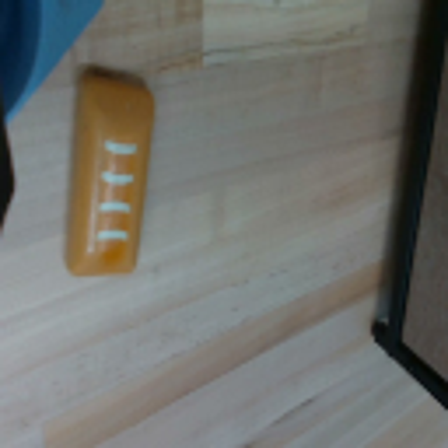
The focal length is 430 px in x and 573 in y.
The true width of the orange block is 52 millimeters.
